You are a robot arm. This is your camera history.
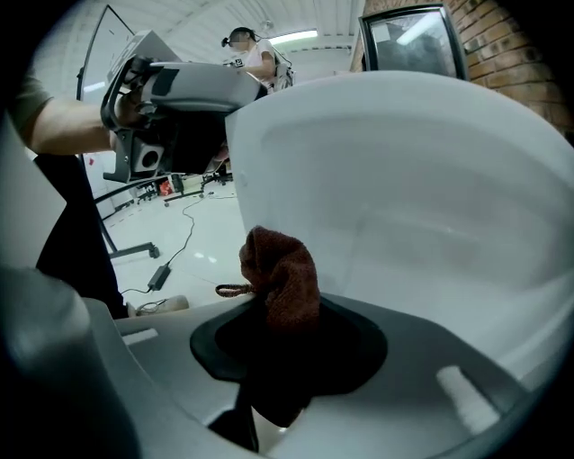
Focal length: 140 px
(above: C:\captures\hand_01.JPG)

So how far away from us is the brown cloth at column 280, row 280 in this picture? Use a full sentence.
The range from the camera to the brown cloth at column 280, row 280 is 9.2 centimeters.

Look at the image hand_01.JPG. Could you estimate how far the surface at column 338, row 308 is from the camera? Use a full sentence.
The range from the camera to the surface at column 338, row 308 is 7.4 centimeters.

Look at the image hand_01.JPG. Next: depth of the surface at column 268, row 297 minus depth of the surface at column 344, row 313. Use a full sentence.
Measured from the camera, the surface at column 268, row 297 sits behind the surface at column 344, row 313 by 2.2 centimeters.

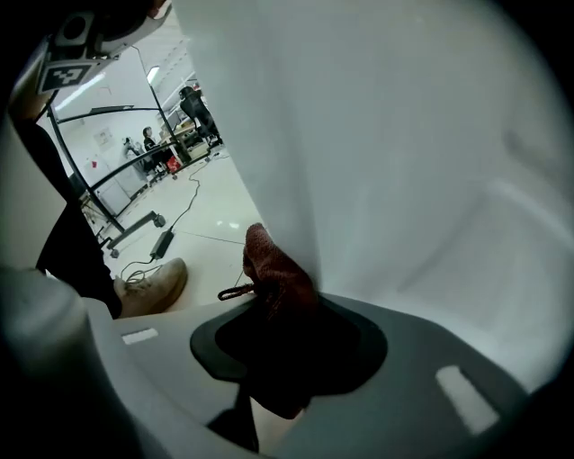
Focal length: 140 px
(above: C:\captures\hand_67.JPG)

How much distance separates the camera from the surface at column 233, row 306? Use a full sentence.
The distance from the camera to the surface at column 233, row 306 is 7.4 centimeters.

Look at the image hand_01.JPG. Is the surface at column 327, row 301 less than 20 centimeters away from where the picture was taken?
Yep.

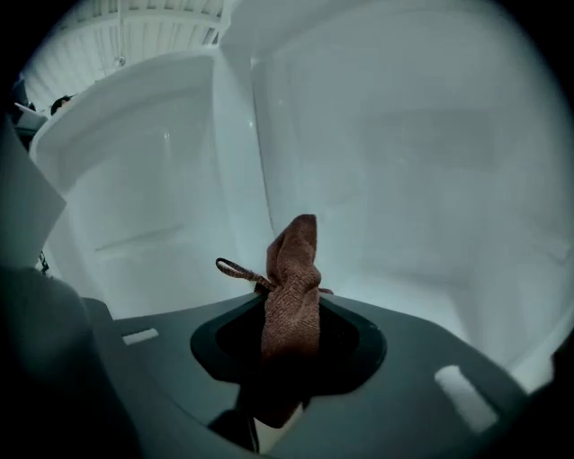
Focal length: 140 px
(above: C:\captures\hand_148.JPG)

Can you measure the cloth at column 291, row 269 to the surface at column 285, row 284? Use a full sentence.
Taking depth into account, the cloth at column 291, row 269 and the surface at column 285, row 284 are 1.0 centimeters apart.

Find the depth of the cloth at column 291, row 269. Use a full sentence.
Along the camera's viewing axis, the cloth at column 291, row 269 is 8.3 centimeters out.

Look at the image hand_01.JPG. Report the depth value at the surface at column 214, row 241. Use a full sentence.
The distance from the camera to the surface at column 214, row 241 comes out to 67.9 centimeters.

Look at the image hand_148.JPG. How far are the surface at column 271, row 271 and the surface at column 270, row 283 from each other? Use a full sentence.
A string stretched from the surface at column 271, row 271 to the surface at column 270, row 283 would measure 0.9 centimeters.

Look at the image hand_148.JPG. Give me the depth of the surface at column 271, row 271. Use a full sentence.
The photo places the surface at column 271, row 271 at a depth of 9.4 centimeters.

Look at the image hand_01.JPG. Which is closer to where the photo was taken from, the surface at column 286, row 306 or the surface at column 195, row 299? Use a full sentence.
Between the surface at column 286, row 306 and the surface at column 195, row 299, the one that comes first in depth is the surface at column 286, row 306.

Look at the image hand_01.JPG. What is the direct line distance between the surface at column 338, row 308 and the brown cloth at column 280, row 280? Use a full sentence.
Taking depth into account, the surface at column 338, row 308 and the brown cloth at column 280, row 280 are 4.2 centimeters apart.

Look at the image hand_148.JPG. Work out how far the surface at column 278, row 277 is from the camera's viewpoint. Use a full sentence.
The distance between the lens and the surface at column 278, row 277 is 8.7 centimeters.

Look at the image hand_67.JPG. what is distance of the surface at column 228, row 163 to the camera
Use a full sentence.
The photo places the surface at column 228, row 163 at a depth of 100.8 centimeters.

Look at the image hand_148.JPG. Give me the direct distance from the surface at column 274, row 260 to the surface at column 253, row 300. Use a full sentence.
Measured point to point, the surface at column 274, row 260 and the surface at column 253, row 300 are 3.0 centimeters apart.

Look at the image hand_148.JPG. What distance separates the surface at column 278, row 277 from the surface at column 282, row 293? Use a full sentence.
The distance from the surface at column 278, row 277 to the surface at column 282, row 293 is 1.1 centimeters.

